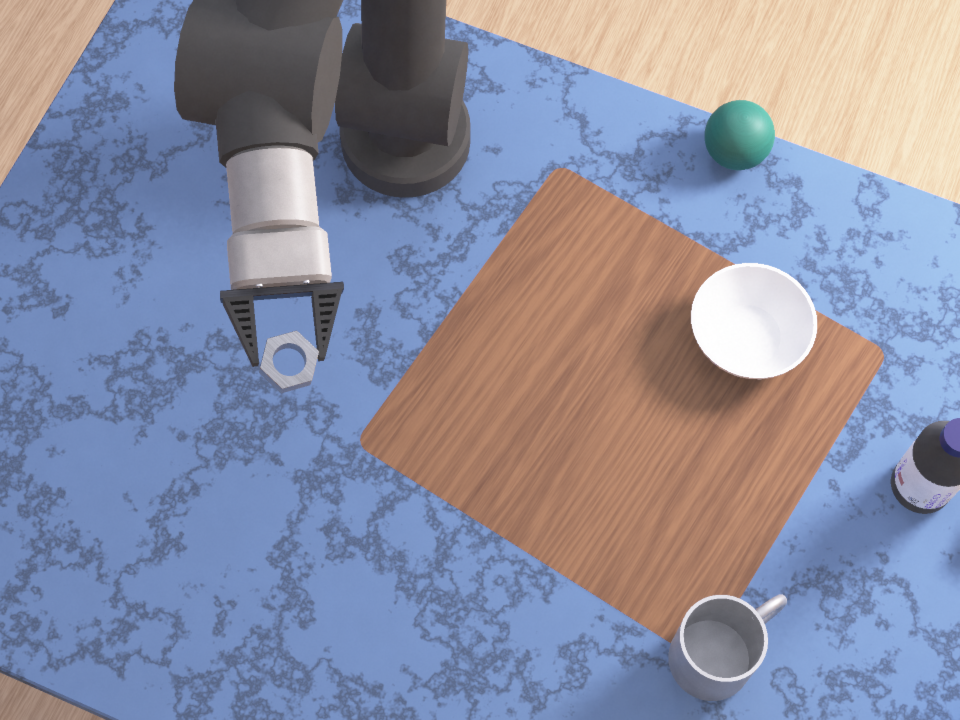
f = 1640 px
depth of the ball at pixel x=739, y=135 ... 1.53 meters.
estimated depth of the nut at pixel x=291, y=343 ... 1.18 meters.
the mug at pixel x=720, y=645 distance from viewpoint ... 1.40 meters.
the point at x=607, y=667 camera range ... 1.39 meters.
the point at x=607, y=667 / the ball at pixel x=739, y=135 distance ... 0.51 meters.
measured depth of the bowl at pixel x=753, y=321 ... 1.52 meters.
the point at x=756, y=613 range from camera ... 1.33 meters.
